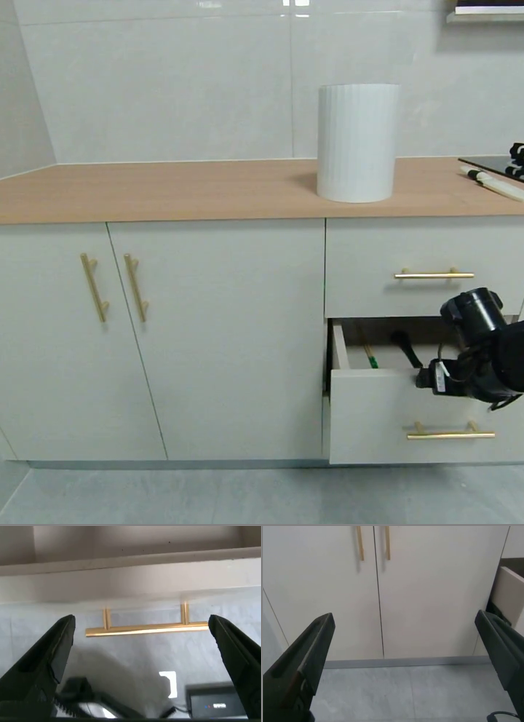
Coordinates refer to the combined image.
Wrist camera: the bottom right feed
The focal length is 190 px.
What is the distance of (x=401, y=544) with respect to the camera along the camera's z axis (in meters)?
0.598

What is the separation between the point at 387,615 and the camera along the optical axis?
0.759 meters

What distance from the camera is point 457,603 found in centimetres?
73.5

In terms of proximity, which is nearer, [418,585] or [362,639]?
[418,585]

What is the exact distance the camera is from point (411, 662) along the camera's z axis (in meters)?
0.998

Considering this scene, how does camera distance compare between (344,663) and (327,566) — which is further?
(344,663)

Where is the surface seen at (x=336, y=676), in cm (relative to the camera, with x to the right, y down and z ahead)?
(-29.0, 27.0, 97.5)

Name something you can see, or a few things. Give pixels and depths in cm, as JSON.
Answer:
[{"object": "cupboard doors", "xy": [440, 583], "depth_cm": 68.1}]

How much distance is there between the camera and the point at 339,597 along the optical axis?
0.707 meters

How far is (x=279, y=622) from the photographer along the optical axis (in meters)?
0.768

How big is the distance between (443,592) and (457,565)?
0.106 m

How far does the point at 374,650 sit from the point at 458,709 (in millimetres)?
459

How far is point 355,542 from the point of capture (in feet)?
1.938

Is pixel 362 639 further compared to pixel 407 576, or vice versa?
pixel 362 639

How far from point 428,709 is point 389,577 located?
59.6 cm

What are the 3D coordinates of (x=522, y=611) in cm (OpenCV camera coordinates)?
(40.0, -3.8, 58.4)

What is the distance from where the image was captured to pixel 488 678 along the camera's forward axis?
94.0 centimetres

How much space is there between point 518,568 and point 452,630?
330mm
